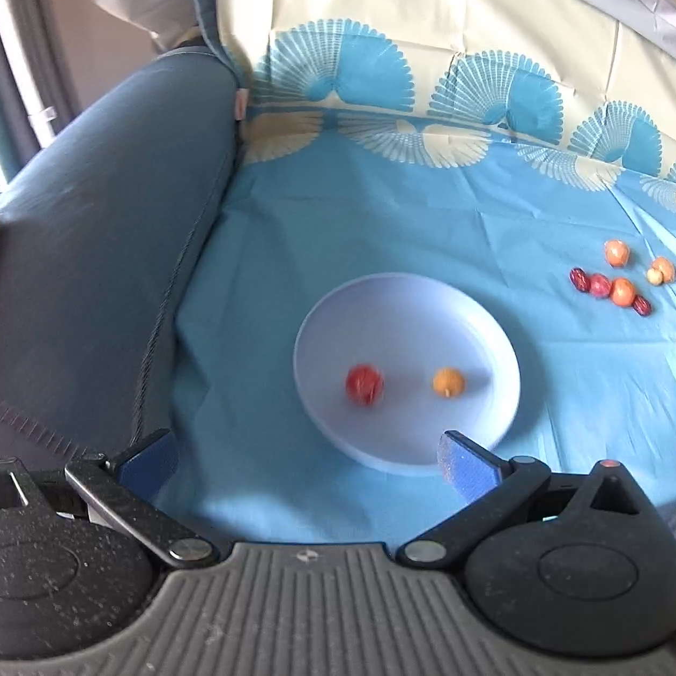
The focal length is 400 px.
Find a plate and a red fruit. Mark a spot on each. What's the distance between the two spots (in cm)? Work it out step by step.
Plate: at (413, 326), depth ≈ 36.2 cm
Red fruit: at (365, 384), depth ≈ 30.7 cm
Difference across the image ≈ 7.0 cm
Depth difference = 36.2 − 30.7 = 5.5 cm
Straight-line distance = √(difference across the image² + depth difference²) = √(7.0² + 5.5²) = 8.9 cm
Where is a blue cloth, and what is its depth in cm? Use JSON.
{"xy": [612, 381], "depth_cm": 32.6}
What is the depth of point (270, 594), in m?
0.050
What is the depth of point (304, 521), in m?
0.255
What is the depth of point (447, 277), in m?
0.413
